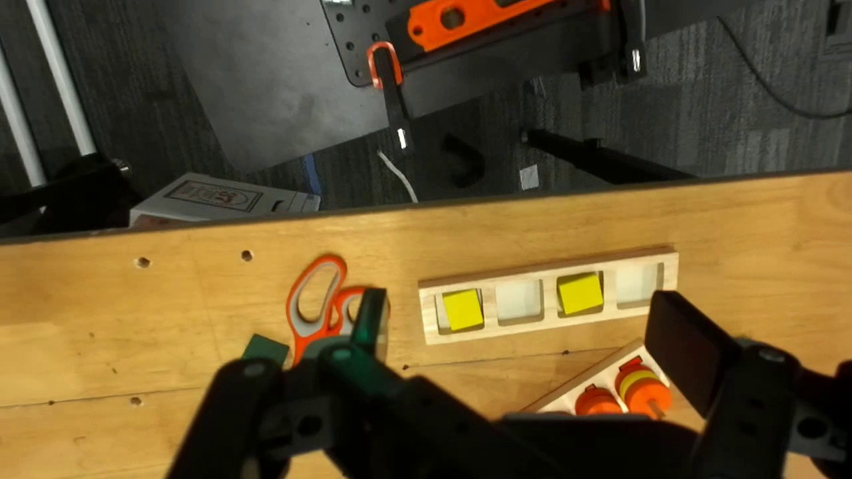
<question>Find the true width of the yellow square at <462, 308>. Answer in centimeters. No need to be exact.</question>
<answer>3 centimeters</answer>
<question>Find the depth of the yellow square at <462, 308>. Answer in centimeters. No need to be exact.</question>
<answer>40 centimeters</answer>
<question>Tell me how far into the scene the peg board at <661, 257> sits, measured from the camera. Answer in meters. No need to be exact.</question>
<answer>0.39 meters</answer>
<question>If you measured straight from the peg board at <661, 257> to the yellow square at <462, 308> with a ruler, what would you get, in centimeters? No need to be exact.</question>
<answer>17 centimeters</answer>
